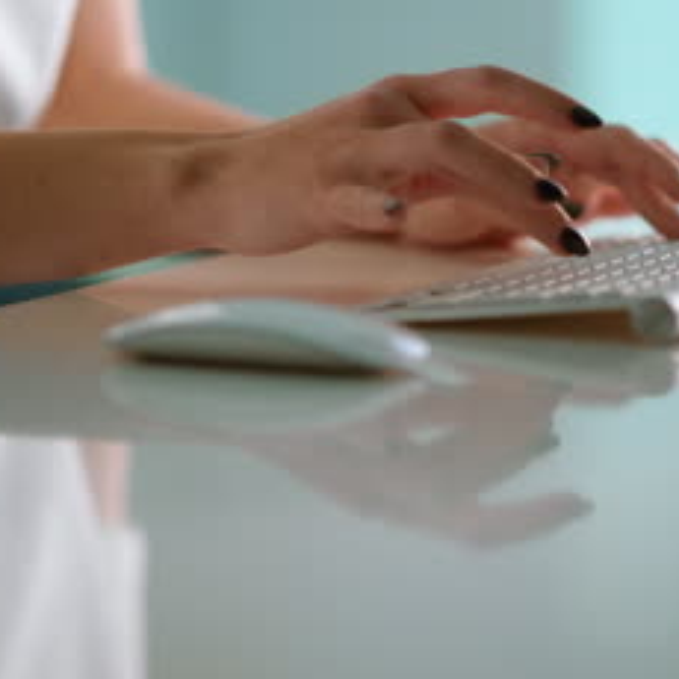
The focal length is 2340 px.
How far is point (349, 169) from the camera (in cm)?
92.4
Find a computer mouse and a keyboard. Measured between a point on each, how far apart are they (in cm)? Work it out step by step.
Computer mouse: pixel (273, 338), depth ≈ 79.9 cm
Keyboard: pixel (659, 281), depth ≈ 87.8 cm
Difference across the image ≈ 14.6 cm
Depth difference = 87.8 - 79.9 = 7.9 cm
Total distance = √(difference across the image² + depth difference²) = √(14.6² + 7.9²) = 16.6 cm
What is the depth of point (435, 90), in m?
0.994
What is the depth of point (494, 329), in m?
0.891
